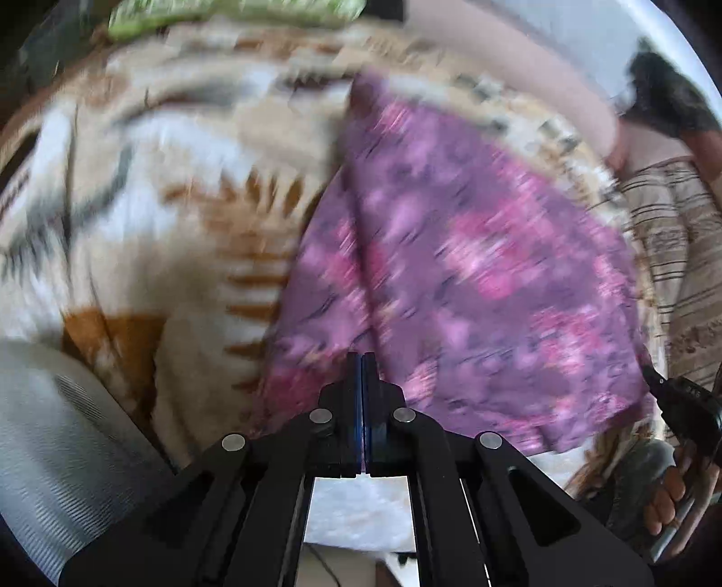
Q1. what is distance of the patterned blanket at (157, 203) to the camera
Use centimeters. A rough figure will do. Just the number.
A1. 13

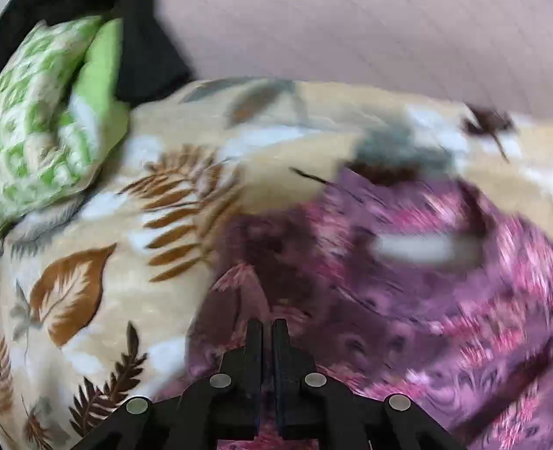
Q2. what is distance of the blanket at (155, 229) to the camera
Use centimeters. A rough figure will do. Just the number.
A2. 22

